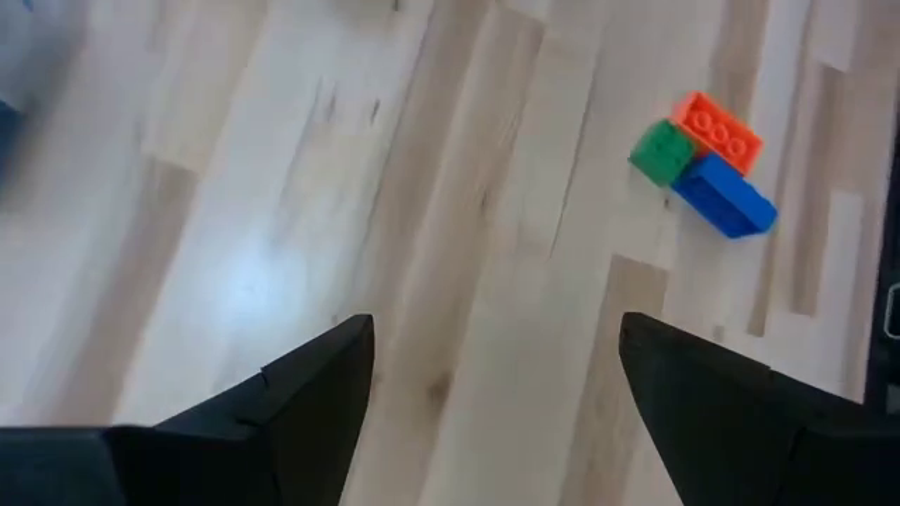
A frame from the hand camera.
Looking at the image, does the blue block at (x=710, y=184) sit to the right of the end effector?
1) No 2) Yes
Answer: 2) Yes
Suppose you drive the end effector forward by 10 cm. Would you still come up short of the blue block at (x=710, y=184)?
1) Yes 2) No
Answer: 1) Yes
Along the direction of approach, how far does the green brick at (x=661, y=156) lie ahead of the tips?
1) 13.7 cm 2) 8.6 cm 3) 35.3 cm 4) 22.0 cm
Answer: 4) 22.0 cm
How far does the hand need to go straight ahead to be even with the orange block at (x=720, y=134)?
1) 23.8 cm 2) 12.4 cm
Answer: 1) 23.8 cm
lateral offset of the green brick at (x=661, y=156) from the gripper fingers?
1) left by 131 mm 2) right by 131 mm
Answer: 2) right by 131 mm
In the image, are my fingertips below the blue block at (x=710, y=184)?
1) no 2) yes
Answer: 2) yes
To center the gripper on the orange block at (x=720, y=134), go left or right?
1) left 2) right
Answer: 2) right
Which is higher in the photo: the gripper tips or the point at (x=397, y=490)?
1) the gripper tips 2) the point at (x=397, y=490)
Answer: 1) the gripper tips
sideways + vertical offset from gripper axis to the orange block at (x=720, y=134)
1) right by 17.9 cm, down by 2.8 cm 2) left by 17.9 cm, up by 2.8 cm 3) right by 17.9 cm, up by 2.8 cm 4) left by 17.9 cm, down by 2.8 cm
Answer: 3) right by 17.9 cm, up by 2.8 cm
